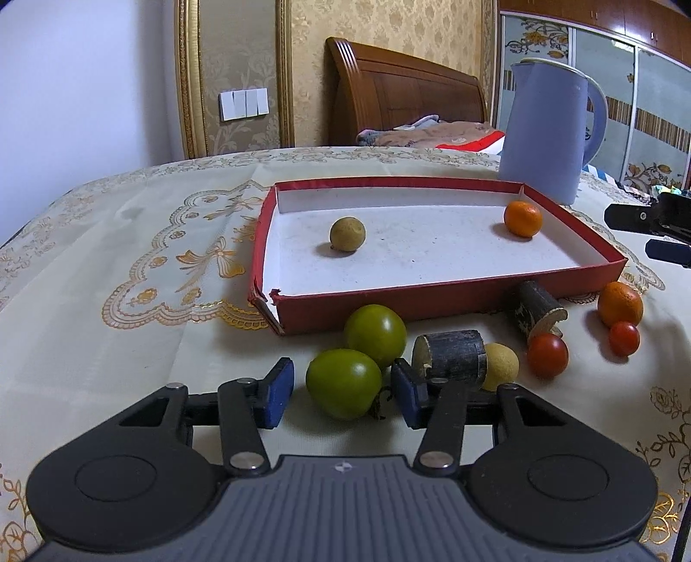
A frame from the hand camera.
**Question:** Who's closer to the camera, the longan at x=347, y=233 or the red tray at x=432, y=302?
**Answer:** the red tray

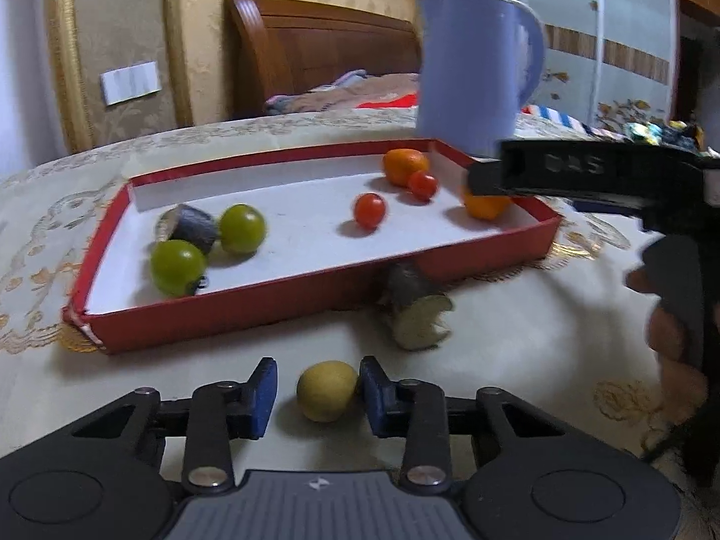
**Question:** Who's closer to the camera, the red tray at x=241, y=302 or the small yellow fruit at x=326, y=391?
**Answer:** the small yellow fruit

